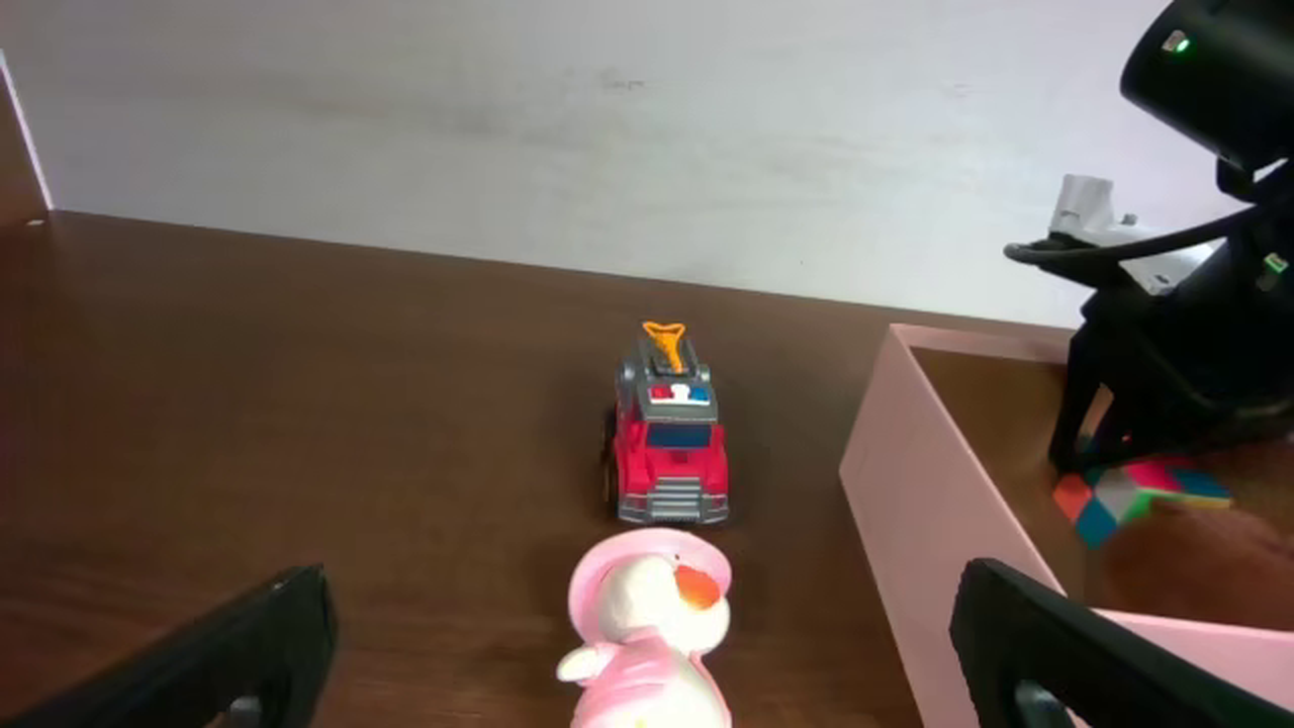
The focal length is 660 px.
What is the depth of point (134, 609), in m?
0.27
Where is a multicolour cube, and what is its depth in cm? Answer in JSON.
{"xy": [1102, 496], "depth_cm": 33.8}
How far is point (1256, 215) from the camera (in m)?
0.25
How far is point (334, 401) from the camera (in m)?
0.41
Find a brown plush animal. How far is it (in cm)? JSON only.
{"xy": [1193, 565], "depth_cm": 30.2}
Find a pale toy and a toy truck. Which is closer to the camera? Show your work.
Pale toy: pixel (654, 575), depth ≈ 25.1 cm
Toy truck: pixel (662, 447), depth ≈ 31.8 cm
Comparison: 25.1 < 31.8
Closer to the camera: pale toy
